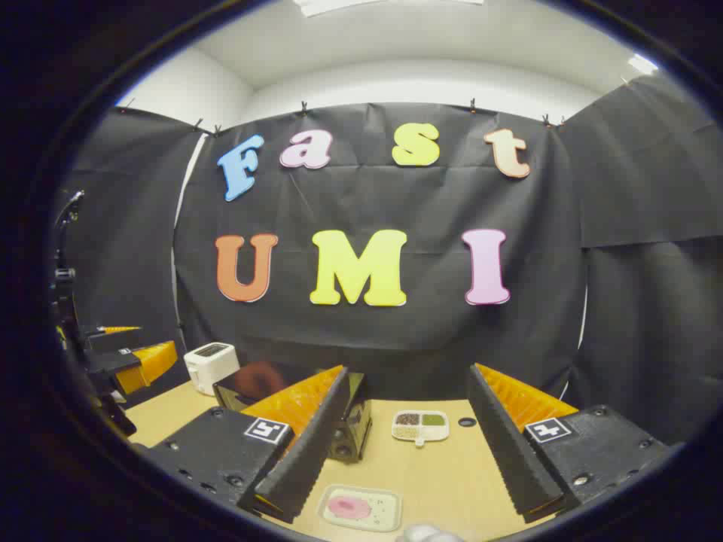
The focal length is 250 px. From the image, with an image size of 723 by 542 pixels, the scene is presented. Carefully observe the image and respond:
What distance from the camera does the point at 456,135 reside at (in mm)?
828

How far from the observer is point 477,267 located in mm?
739

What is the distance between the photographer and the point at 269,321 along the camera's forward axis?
0.835 m

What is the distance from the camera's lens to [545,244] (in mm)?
691

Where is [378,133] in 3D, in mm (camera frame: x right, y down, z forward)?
(43, -677, 892)

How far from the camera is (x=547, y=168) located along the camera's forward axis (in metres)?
0.700

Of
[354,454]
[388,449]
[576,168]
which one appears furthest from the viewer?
[576,168]

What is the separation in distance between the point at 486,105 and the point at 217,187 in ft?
4.412

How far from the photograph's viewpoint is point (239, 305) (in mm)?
839

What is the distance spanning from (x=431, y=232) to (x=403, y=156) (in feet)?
1.284

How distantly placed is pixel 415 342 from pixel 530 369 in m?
0.469

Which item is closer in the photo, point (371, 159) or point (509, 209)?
point (509, 209)

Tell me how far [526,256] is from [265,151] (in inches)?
47.03

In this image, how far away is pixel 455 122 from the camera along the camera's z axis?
83.4 cm

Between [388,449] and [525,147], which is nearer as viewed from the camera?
[388,449]

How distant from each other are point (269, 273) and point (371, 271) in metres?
0.376

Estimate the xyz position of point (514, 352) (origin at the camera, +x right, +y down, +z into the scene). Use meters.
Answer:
(0.526, 0.333, 0.682)

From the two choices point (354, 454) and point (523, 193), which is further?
point (523, 193)

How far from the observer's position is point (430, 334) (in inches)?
29.64

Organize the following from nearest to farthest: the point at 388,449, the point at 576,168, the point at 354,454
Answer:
the point at 354,454 → the point at 388,449 → the point at 576,168

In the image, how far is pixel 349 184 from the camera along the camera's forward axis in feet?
2.901

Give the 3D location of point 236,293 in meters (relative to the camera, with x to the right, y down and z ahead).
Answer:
(-0.498, 0.093, 0.854)

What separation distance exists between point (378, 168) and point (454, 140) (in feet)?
1.185
